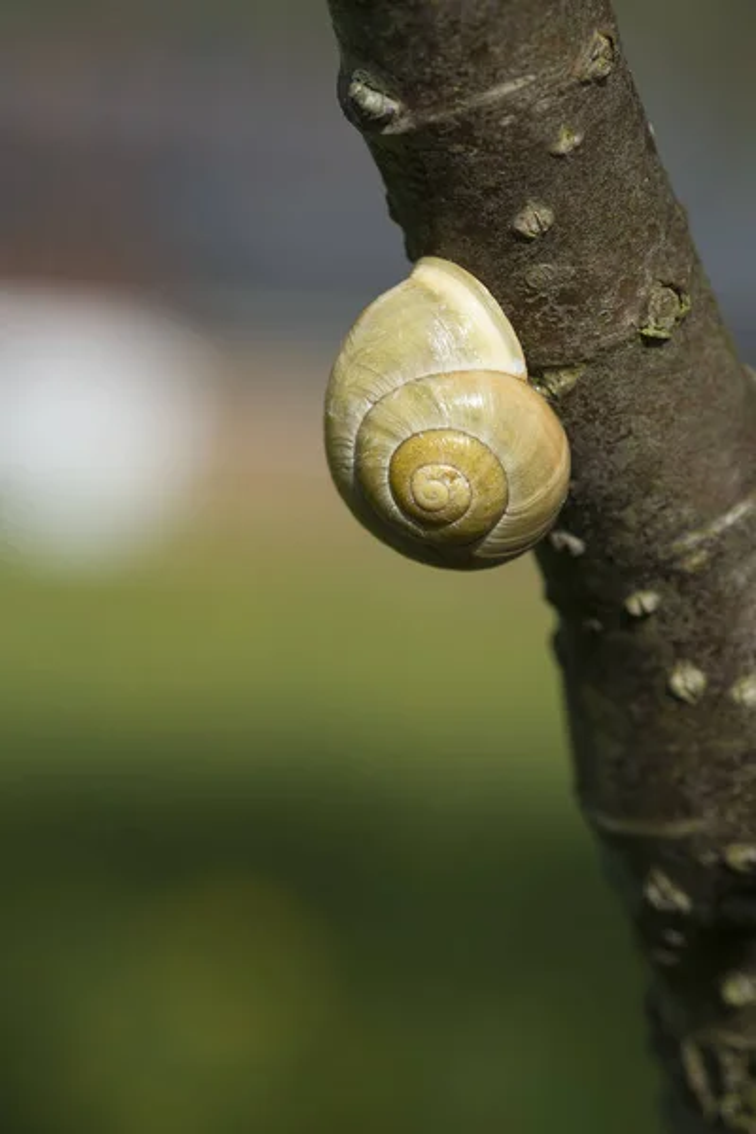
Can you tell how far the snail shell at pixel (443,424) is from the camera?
approx. 173 millimeters
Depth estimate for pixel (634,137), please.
approx. 154 millimeters
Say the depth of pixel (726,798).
approx. 175 millimeters
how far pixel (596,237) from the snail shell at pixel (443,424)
approx. 25 millimeters
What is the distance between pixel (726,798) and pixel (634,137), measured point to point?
approx. 53 millimeters
